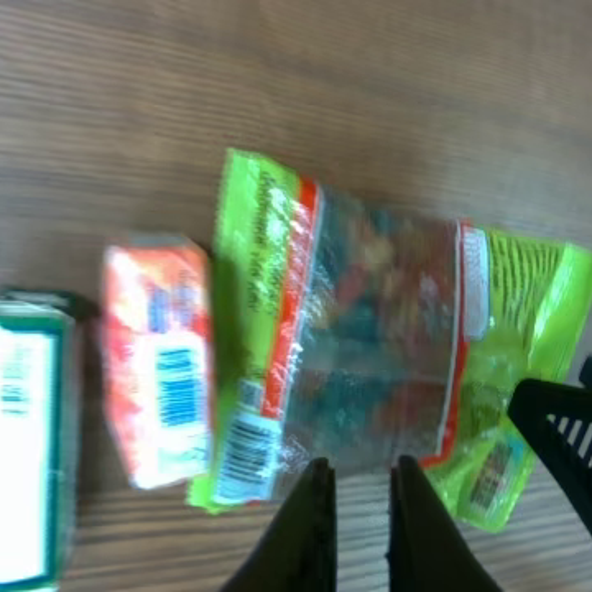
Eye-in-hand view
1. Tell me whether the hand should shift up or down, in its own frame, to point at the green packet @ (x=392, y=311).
down
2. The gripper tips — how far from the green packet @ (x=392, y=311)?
0.125 meters
